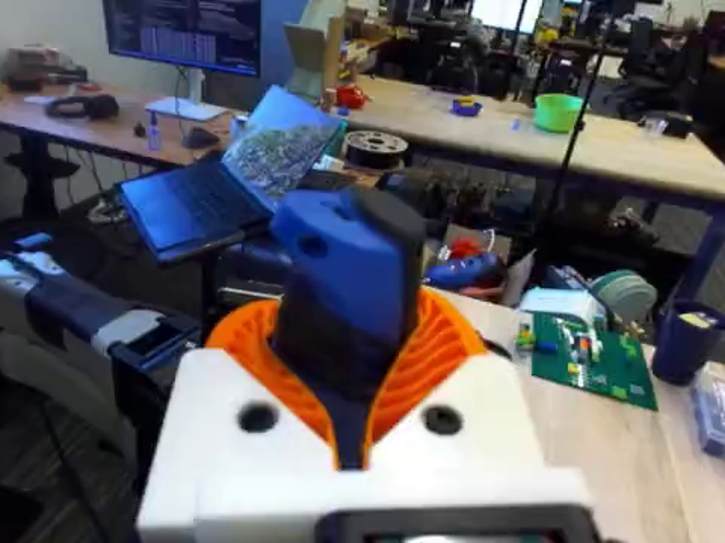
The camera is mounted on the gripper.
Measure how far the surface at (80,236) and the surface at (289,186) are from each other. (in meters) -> About 0.93 m.
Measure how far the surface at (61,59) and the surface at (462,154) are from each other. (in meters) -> About 1.65 m.
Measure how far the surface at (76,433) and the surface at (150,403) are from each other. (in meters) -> About 1.45 m.
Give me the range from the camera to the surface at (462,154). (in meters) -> I'd say 2.13 m.
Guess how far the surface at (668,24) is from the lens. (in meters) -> Around 6.55 m.
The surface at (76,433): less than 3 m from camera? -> yes
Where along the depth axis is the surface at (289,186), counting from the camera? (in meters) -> The camera is 1.14 m from the surface at (289,186).
